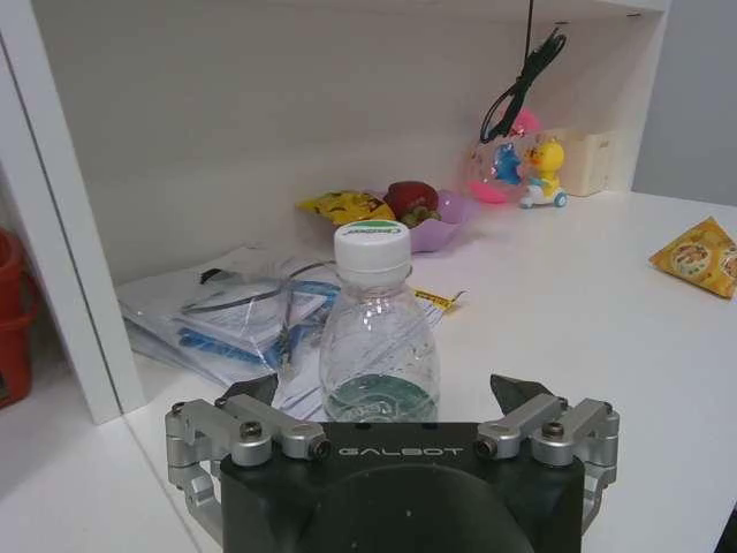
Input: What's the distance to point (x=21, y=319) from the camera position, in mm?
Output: Roughly 343 millimeters from the viewpoint.
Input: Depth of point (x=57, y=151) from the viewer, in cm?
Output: I'd estimate 27.5 centimeters.
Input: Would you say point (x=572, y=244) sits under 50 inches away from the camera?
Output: Yes
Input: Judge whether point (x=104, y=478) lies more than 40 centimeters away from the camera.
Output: No
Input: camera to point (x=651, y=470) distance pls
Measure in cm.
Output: Close to 29.2 centimeters.
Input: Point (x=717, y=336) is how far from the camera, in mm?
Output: It's roughly 433 millimeters from the lens.
